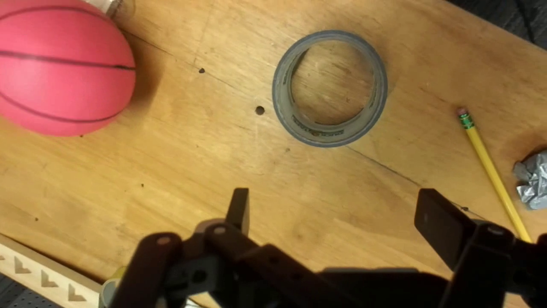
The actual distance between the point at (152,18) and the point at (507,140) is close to 345 mm.
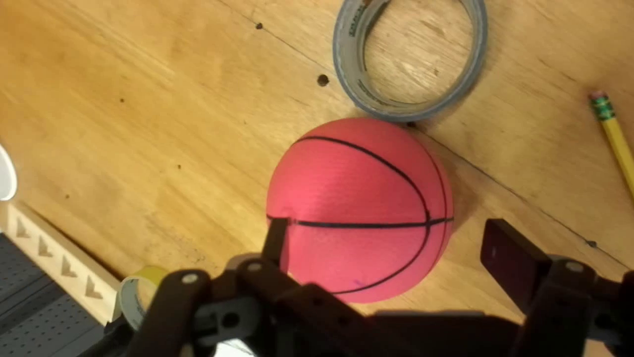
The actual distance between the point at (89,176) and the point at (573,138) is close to 478 mm.
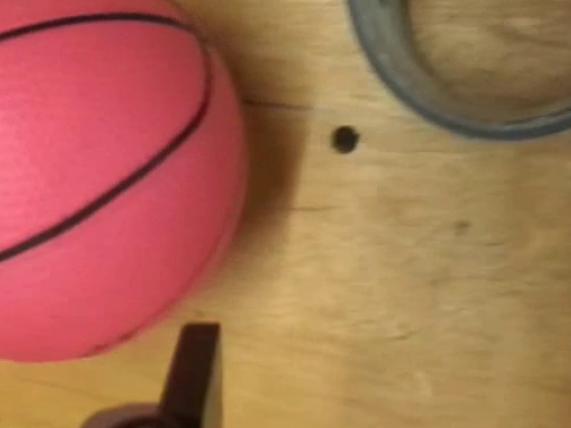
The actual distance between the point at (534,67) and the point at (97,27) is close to 135 mm.
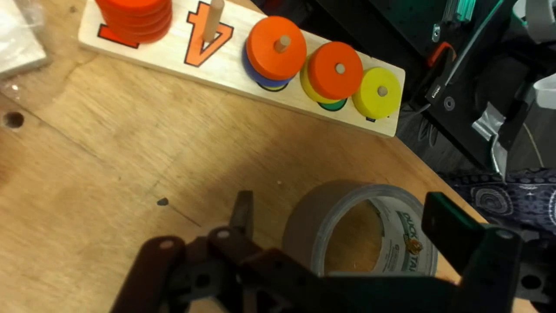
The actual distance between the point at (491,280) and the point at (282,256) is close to 57 mm.
